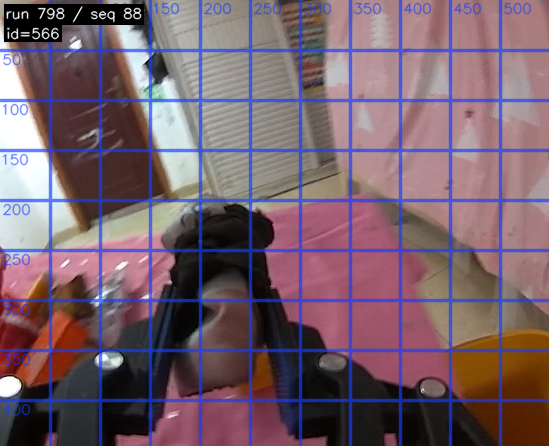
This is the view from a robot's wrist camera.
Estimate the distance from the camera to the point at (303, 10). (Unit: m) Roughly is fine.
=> 2.0
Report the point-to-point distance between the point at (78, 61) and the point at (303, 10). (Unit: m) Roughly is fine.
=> 1.8
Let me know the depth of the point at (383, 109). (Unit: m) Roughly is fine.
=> 1.3
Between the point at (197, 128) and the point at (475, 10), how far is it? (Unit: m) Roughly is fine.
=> 1.7
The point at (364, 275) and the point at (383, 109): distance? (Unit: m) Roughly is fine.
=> 1.3
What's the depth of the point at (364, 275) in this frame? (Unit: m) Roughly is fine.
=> 0.3
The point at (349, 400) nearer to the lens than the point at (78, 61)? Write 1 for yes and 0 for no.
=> 1
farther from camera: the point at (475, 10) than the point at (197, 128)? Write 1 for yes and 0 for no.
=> 0
